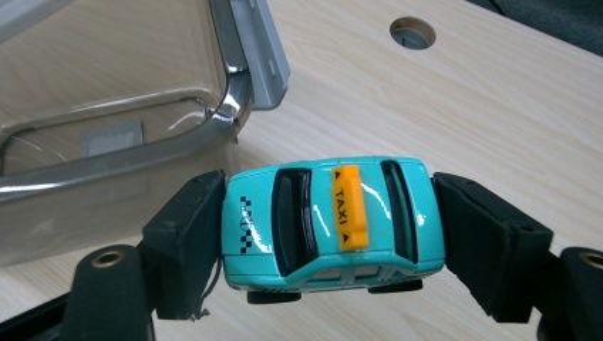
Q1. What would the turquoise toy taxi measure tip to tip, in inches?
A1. 2.1

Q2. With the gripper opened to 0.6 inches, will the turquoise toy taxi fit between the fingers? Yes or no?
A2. no

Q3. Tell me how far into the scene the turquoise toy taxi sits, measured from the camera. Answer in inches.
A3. 2.8

